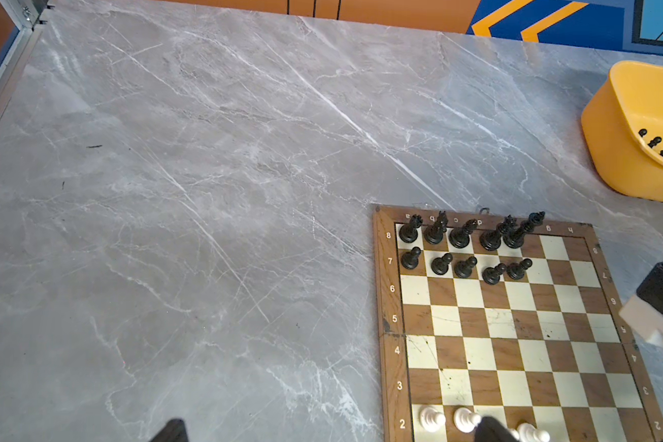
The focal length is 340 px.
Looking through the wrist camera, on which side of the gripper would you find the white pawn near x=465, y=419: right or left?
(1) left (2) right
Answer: 2
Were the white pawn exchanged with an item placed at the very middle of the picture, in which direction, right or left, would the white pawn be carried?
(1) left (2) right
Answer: 1
